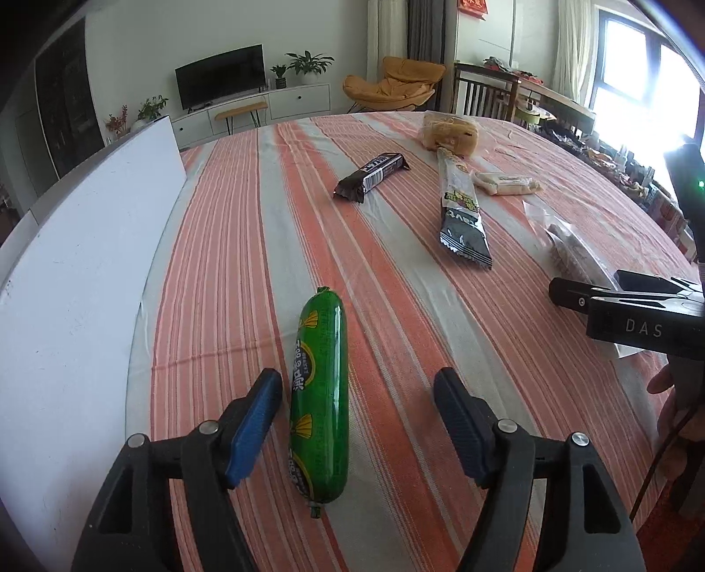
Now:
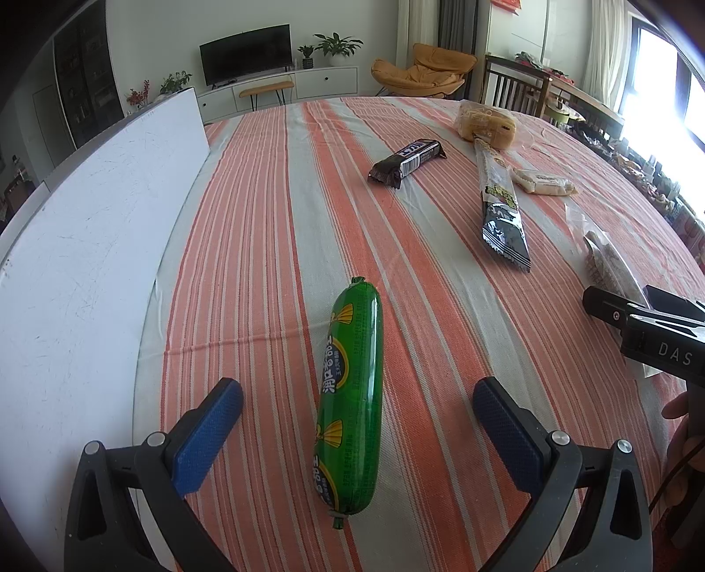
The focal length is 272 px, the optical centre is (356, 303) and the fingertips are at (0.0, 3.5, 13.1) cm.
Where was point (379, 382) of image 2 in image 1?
[345, 379]
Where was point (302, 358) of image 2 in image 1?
[275, 364]
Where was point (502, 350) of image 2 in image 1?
[465, 344]
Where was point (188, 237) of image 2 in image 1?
[169, 261]
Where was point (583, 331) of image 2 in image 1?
[550, 320]
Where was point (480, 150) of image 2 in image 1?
[442, 158]
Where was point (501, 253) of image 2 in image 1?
[461, 254]
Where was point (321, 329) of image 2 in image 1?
[292, 337]
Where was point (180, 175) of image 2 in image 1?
[159, 203]
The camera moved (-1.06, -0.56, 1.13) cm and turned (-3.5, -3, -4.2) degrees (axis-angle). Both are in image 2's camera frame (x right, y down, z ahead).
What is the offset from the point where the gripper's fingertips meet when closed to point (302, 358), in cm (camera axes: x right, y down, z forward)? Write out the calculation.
Match in image 1: (275, 364)
Lens distortion: small
With the camera's turn undone = (275, 364) rotated by (3.5, 3, 4.2) degrees = (288, 341)
Shift in y = 341 − 358 = -17 px
Pixels from centre = 341 − 303 = 38 px
Depth = (focal length × move down − pixels from centre × move ahead) ÷ shift = (272 × (-0.56) − 38 × 1.13) ÷ (-17) = (-152.32 − 42.94) ÷ (-17) = -195.26 ÷ (-17) = 11.5 cm
Right of the camera = (x − centre x) × depth ÷ focal length = (302 − 356) × 11.5 ÷ 272 = -2.3 cm
Down from the camera = (y − centre y) × depth ÷ focal length = (358 − 303) × 11.5 ÷ 272 = 2.3 cm
Offset = (right, down, depth) − fingertips = (-2.3, 2.3, 11.5) − (0.0, 3.5, 13.1) = (-2.3, -1.2, -1.6) cm
Between the fingers? maybe
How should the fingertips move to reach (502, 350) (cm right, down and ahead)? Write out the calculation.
Match in image 1: (465, 344)
Lens distortion: too large to triangulate
Depth by eye ≈ 12.2 cm
Right of the camera ≈ 7.4 cm
Down from the camera ≈ 2.4 cm
Offset = (right, down, depth) − fingertips = (7.4, 2.4, 12.2) − (0.0, 3.5, 13.1) = (7.4, -1.1, -0.9) cm
Between the fingers? no
